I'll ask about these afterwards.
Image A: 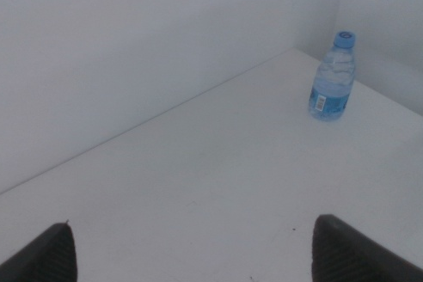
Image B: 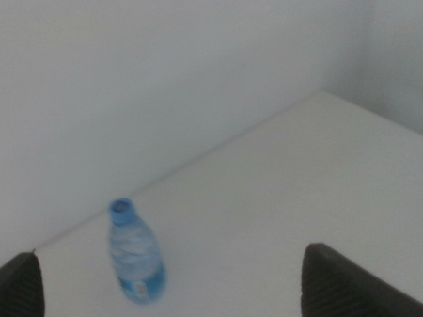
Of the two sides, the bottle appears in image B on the left.
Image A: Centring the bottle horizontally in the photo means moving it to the left.
